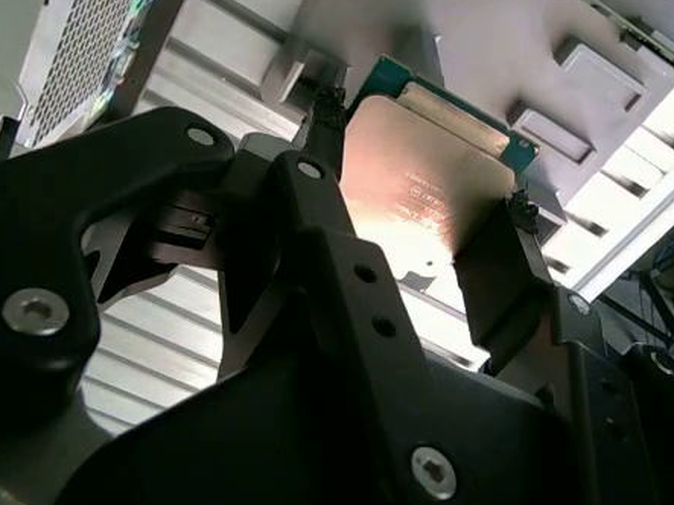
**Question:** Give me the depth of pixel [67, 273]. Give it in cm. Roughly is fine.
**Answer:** 7

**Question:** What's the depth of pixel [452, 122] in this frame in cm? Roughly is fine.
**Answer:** 14

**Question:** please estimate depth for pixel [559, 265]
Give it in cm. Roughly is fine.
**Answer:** 45

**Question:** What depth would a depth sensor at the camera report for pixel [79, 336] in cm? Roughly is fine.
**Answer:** 7

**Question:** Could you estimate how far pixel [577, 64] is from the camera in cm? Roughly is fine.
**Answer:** 34

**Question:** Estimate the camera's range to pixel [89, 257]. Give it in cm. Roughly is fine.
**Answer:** 9

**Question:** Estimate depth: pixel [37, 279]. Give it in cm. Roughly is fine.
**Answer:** 7

